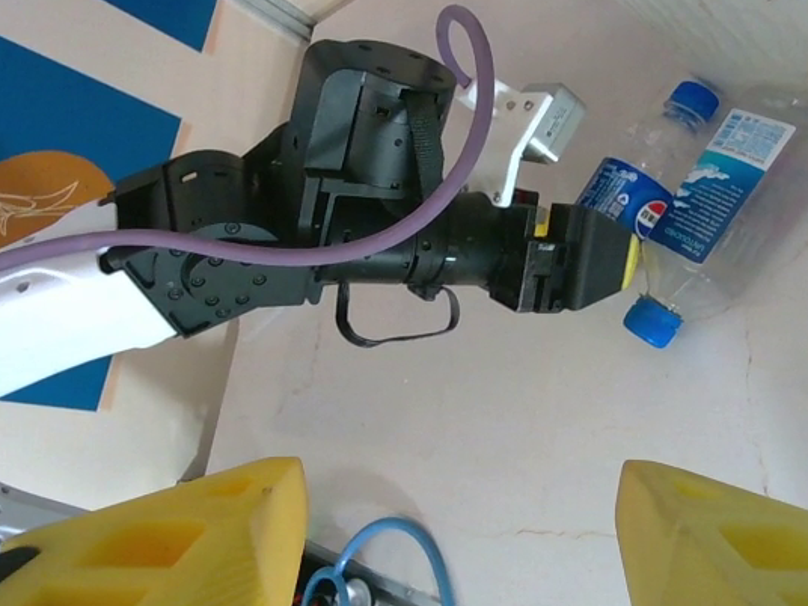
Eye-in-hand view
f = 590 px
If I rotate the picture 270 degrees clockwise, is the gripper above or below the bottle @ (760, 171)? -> below
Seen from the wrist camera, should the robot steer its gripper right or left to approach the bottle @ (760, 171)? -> right
